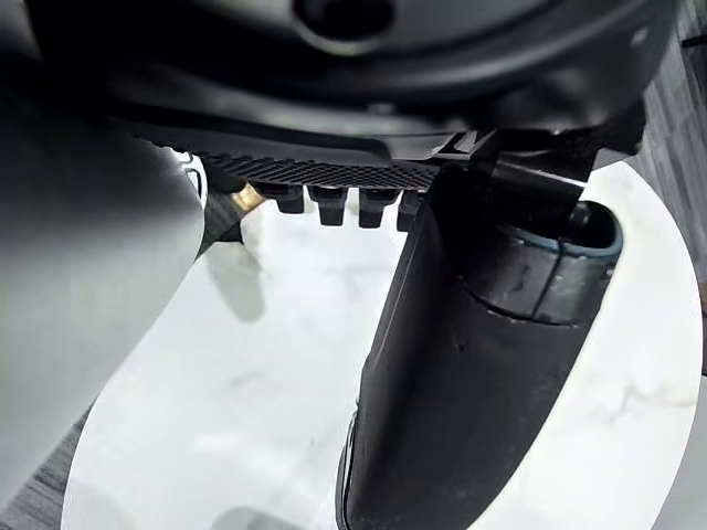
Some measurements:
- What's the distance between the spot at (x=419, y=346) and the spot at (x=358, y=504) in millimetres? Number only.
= 44
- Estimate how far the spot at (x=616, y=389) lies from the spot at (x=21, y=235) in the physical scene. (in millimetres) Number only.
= 628
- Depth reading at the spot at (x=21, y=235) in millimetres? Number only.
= 63
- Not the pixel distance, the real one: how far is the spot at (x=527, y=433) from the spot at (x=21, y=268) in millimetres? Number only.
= 98
